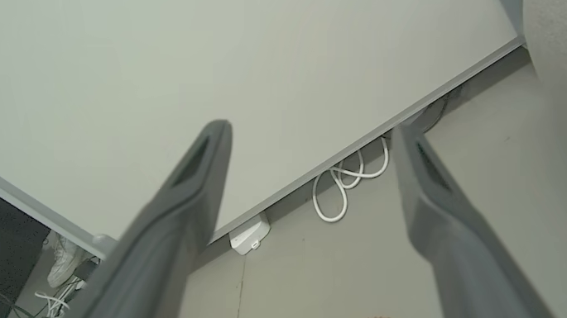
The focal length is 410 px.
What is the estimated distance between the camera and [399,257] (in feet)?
2.205

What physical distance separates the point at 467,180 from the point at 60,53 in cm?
70.6

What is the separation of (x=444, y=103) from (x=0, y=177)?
35.50 inches

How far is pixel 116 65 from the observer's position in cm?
68.8

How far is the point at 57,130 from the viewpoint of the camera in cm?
77.1

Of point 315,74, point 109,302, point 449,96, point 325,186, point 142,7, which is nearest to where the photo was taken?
point 109,302

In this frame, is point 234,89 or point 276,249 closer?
point 234,89

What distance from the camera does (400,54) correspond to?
0.681 metres

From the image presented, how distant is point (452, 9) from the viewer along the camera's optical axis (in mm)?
631

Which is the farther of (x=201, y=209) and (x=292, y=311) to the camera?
(x=292, y=311)

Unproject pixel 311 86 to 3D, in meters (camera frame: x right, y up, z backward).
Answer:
(0.050, 0.131, -0.719)

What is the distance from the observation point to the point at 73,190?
863mm

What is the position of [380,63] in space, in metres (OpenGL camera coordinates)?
(0.170, 0.169, -0.690)

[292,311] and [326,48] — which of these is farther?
[292,311]

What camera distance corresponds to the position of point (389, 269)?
66.8 centimetres

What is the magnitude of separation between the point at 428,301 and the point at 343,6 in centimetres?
46.6

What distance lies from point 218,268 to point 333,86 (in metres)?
0.538

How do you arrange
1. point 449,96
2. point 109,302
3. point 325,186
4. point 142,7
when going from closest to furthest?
1. point 109,302
2. point 142,7
3. point 449,96
4. point 325,186

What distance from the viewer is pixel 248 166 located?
32.72 inches

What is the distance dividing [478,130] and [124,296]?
0.752 metres

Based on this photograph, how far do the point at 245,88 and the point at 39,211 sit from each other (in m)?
0.532

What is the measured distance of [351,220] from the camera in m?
0.796

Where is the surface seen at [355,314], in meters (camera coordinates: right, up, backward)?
(0.115, -0.246, -0.663)
